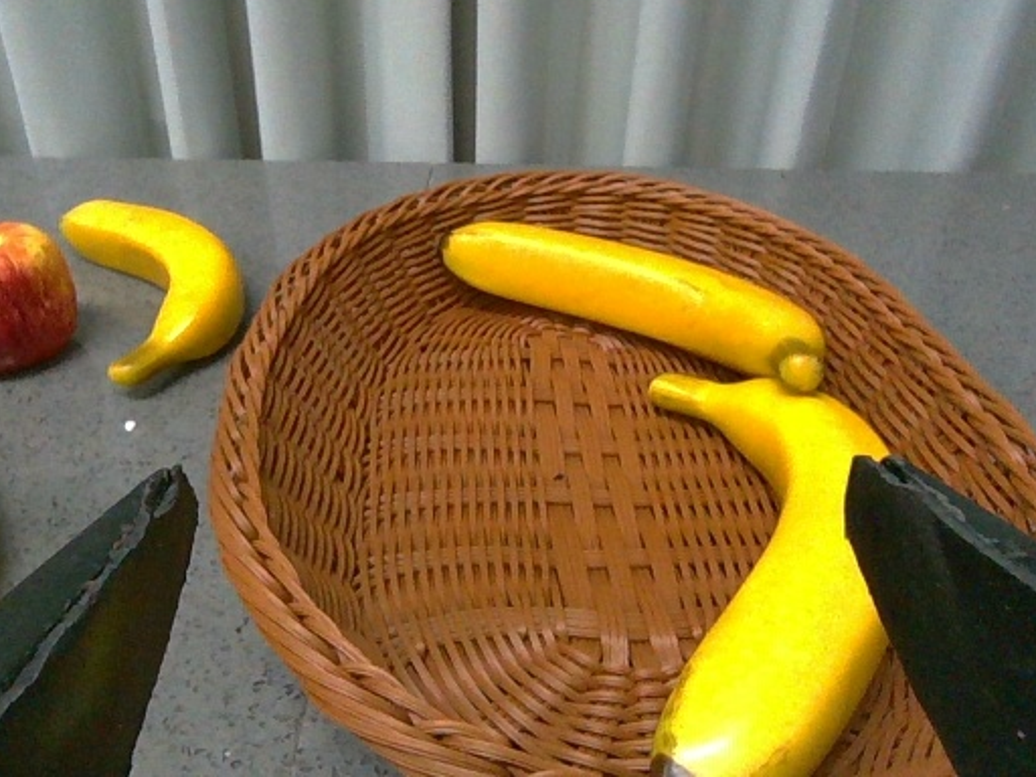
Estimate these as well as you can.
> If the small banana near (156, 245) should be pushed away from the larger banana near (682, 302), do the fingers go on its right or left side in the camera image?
right
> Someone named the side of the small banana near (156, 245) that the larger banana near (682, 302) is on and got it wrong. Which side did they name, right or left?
left
